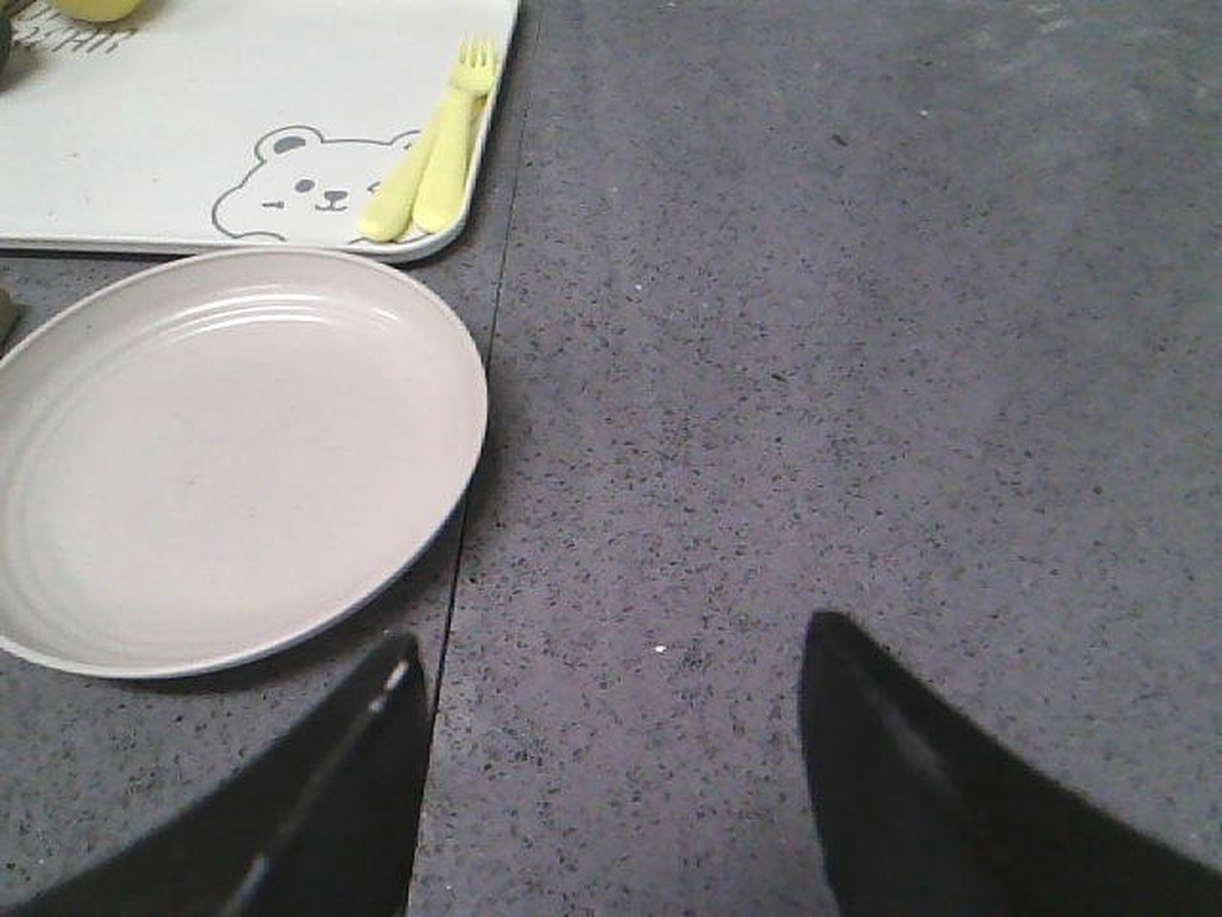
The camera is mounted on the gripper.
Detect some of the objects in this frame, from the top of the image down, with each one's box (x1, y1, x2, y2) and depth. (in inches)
- white bear tray: [0, 0, 517, 262], 20.1 in
- yellow plastic utensil: [412, 40, 498, 233], 17.9 in
- yellow plastic utensil: [357, 113, 439, 243], 17.7 in
- white oval plate: [0, 248, 487, 678], 14.6 in

